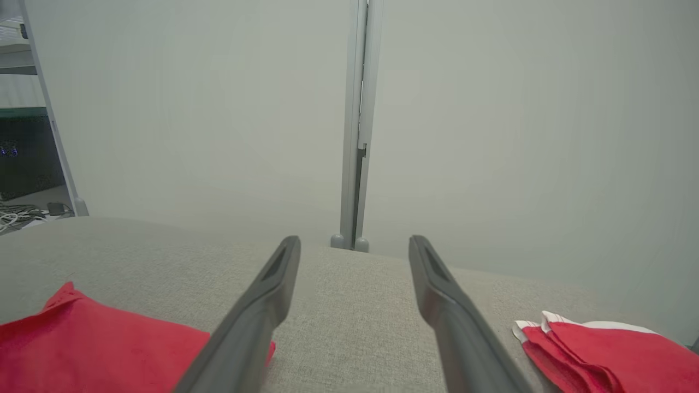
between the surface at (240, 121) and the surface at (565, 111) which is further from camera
surface at (240, 121)

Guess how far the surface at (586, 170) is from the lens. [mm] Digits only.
580

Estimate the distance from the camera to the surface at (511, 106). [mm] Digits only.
575

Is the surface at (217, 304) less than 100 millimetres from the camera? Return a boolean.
False

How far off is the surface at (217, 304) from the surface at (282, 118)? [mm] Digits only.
535

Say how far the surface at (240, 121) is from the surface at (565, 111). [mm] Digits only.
770

